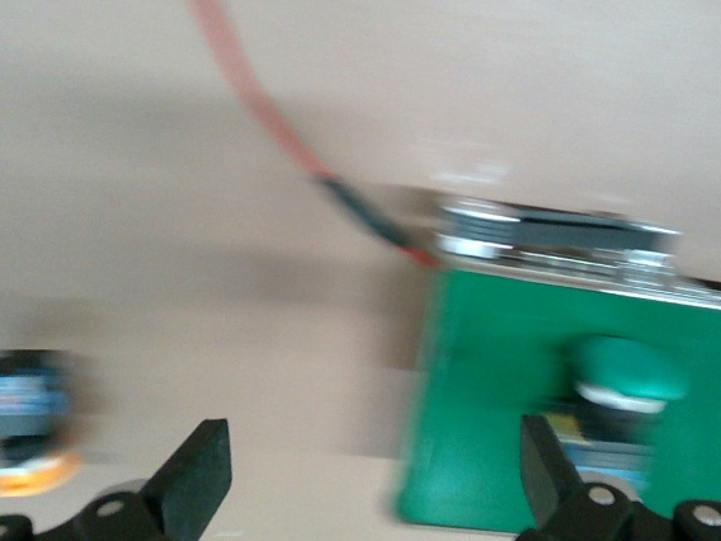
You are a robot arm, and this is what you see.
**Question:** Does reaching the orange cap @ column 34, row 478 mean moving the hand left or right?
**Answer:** My answer: left.

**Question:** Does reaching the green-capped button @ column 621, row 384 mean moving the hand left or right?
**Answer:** My answer: right.

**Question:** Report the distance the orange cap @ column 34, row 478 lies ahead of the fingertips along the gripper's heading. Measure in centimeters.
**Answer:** About 12.0 centimeters, forward only.

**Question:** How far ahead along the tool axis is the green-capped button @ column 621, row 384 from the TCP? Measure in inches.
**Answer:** Still 2.6 inches.

